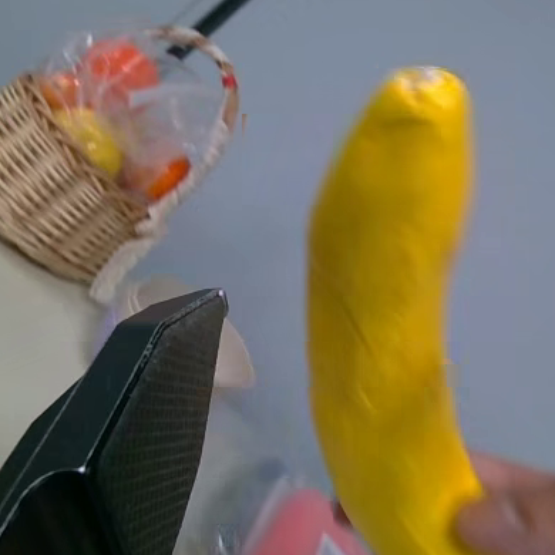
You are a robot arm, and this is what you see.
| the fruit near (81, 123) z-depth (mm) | 508 |
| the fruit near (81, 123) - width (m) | 0.032 |
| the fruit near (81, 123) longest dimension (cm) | 6.9 |
